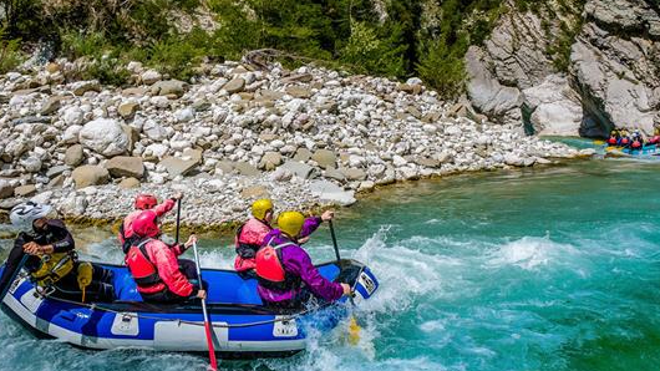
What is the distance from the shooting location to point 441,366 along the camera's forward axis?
16.8ft

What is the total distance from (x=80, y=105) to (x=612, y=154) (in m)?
15.4

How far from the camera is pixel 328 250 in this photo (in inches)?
315

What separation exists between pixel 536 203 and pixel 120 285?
26.6 ft

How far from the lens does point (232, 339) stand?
192 inches

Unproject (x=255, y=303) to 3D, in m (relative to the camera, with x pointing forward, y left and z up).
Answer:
(5.38, 0.79, -1.26)

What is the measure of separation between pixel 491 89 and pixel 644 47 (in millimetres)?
7502

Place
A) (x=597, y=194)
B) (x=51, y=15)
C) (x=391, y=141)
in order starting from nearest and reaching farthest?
(x=597, y=194) < (x=391, y=141) < (x=51, y=15)

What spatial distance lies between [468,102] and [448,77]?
2.12 m

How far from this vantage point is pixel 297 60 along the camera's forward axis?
707 inches

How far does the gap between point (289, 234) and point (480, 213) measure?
5686mm

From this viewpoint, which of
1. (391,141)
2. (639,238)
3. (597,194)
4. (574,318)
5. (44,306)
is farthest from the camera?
(391,141)

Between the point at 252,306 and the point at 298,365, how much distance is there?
746mm

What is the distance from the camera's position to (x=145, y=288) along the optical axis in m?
5.03

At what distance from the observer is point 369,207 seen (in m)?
10.1

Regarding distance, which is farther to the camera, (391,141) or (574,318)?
(391,141)

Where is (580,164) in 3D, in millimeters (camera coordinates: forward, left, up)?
(14558, -7007, 581)

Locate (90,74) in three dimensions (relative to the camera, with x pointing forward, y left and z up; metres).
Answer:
(13.45, 6.58, 3.06)

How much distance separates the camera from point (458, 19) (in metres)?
27.8

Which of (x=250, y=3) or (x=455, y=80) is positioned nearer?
(x=250, y=3)

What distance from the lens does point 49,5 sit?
1768cm

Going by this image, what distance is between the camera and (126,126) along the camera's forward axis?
11.0 meters

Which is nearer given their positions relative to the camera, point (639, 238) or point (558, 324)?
point (558, 324)
